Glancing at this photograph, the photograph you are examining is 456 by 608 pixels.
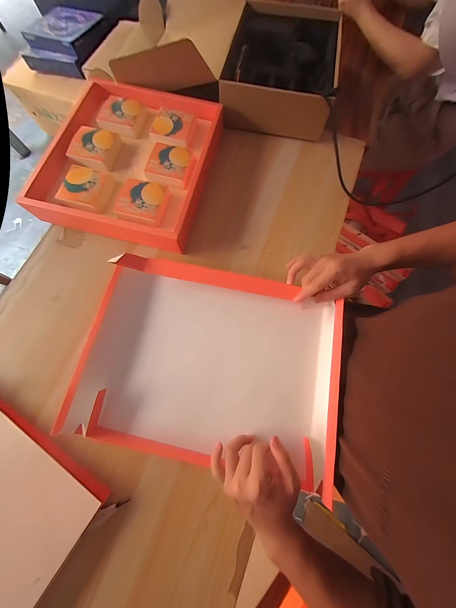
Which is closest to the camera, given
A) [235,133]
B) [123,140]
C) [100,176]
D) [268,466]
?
[268,466]

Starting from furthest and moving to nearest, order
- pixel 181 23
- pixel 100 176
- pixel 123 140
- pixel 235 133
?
pixel 181 23 → pixel 235 133 → pixel 123 140 → pixel 100 176

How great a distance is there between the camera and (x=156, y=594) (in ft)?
1.133

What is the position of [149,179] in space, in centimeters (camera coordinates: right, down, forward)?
(-16.8, -26.7, 42.2)

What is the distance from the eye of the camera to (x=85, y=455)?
325 mm

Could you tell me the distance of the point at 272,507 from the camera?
25.4 centimetres

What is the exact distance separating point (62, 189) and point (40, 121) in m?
1.766

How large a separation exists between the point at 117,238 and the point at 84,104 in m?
0.348

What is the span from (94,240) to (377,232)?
1.139 metres

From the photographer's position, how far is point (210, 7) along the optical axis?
55.2 cm

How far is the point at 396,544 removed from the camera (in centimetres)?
18.4

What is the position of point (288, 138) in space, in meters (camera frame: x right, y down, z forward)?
(0.153, -0.421, 0.501)

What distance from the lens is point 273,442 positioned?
0.290 meters

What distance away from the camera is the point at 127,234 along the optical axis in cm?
39.1

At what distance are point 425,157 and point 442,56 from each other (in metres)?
0.371

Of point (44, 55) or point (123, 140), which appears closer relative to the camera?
point (123, 140)

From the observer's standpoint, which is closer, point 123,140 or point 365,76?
point 123,140

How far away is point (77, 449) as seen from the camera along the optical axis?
324 mm

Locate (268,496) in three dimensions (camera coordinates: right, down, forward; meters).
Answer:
(0.053, 0.249, 0.254)

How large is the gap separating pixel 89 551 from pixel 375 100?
1399 mm

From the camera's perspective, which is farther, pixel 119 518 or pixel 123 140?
pixel 123 140

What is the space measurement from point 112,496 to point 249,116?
2.654ft

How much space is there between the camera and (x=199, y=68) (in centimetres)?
40.5
